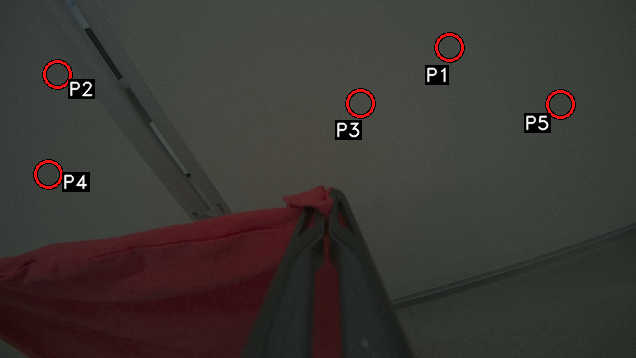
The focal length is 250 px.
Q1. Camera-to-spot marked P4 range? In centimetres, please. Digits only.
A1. 43.2

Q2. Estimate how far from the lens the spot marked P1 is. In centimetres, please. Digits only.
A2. 37.0

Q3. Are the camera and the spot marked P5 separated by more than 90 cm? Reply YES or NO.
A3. NO.

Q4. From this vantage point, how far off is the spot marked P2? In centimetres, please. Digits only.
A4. 37.0

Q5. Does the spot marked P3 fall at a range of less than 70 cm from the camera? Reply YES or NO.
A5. YES.

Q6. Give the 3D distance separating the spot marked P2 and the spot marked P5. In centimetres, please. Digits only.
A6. 83.9

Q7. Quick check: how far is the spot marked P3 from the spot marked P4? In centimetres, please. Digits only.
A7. 58.0

